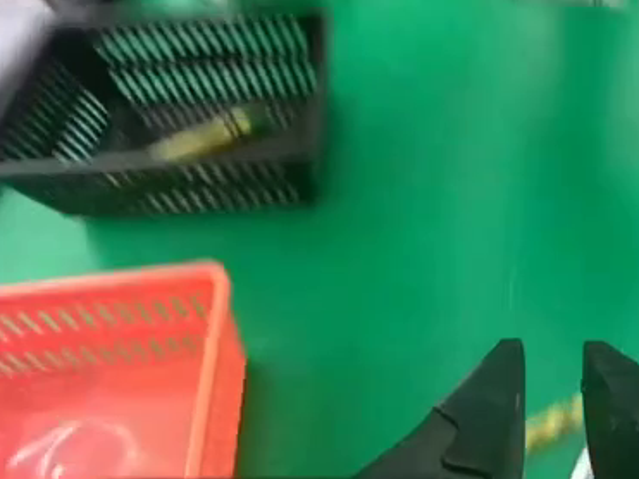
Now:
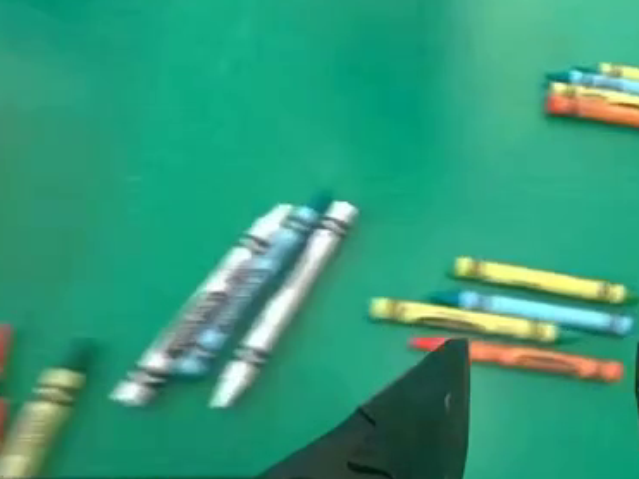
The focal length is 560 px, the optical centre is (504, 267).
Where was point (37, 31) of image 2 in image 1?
[362, 286]
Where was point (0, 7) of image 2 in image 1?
[334, 273]
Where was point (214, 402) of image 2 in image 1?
out of view
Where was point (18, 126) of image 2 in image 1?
[364, 373]
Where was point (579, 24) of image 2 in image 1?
out of view
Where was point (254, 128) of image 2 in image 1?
[553, 335]
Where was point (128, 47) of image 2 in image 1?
[432, 283]
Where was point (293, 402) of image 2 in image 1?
out of view
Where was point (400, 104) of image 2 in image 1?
out of view
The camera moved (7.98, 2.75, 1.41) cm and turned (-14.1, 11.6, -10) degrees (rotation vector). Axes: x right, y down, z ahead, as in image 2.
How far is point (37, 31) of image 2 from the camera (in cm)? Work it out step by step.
Match in image 1: (362, 286)
Lens distortion: too large to triangulate
Depth ≈ 23.2 cm
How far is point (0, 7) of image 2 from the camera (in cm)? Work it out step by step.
Match in image 1: (334, 273)
Lens distortion: small
Without the rotation = (334, 273) rotated by (14.1, -11.6, 10) degrees = (206, 82)
Parallax in x = 206 − 0 = 206 px
Pixels from centre = 206 − 504 = -298 px
Depth = (focal length × move right − pixels from centre × move ahead) / parallax = (560 × 7.98 − (-298) × 1.41) / 206 = (4468.8 − (-420.18)) / 206 = 4888.98 / 206 = 23.7 cm
